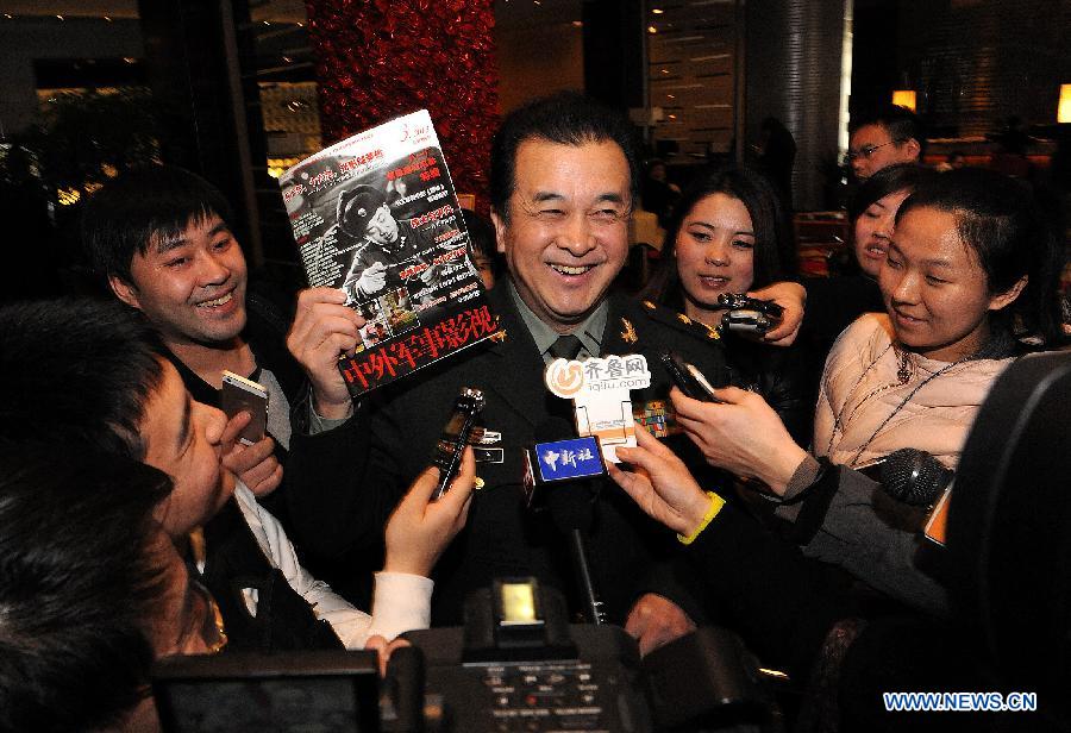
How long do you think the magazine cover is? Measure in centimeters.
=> 29 cm
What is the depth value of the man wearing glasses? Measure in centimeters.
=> 272 cm
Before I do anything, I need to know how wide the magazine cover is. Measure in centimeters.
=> 20 cm
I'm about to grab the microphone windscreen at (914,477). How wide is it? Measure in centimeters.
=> 6 cm
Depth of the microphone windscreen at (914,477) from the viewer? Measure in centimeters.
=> 112 cm
